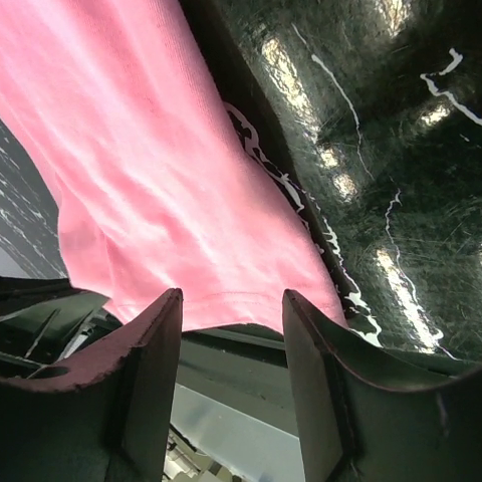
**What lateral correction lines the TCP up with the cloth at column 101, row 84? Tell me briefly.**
Looks like 5.2 centimeters to the left.

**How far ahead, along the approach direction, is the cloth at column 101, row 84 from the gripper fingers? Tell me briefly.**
It's 6.9 centimeters.

